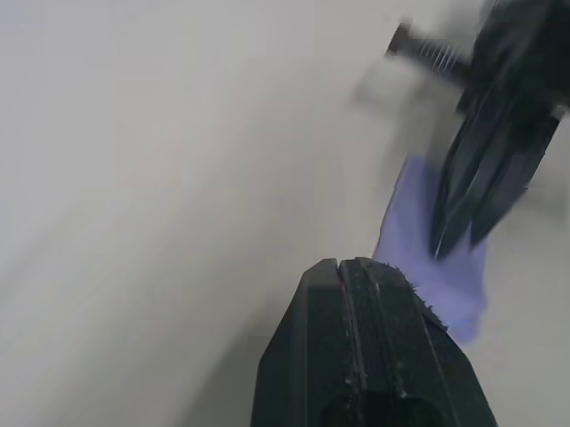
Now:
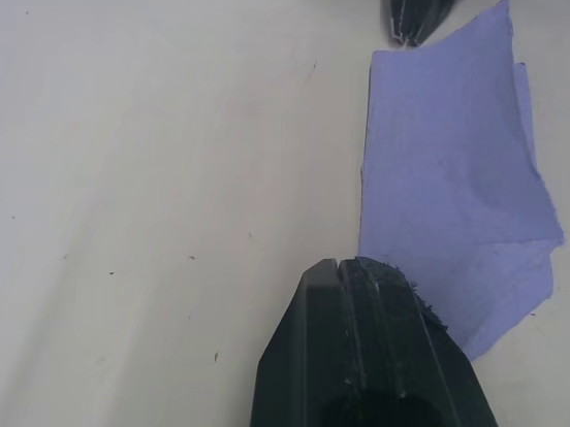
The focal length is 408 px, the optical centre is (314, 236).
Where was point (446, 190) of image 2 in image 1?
[430, 289]
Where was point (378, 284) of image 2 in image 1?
on the gripper
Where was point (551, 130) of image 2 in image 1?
[498, 275]
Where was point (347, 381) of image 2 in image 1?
on the gripper
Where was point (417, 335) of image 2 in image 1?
on the gripper
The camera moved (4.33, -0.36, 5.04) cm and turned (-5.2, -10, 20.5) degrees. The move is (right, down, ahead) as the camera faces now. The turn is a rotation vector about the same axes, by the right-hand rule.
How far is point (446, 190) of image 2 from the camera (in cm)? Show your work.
In image 1: (430, 289)
Lens distortion: small
Corrected for the turn = (430, 289) rotated by (5.2, 10, -20.5) degrees = (515, 195)
Disparity in x = 515 - 446 = 69 px
Pixels from centre = 515 - 314 = 201 px
Depth = (focal length × move right - pixels from centre × move ahead) / disparity = (408 × 4.33 - 201 × 5.04) / 69 = (1766.64 - 1013.04) / 69 = 753.6 / 69 = 10.9 cm
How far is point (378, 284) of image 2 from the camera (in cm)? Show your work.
In image 1: it moves with the camera, so can't triangulate
Estimated depth ≈ 7.0 cm
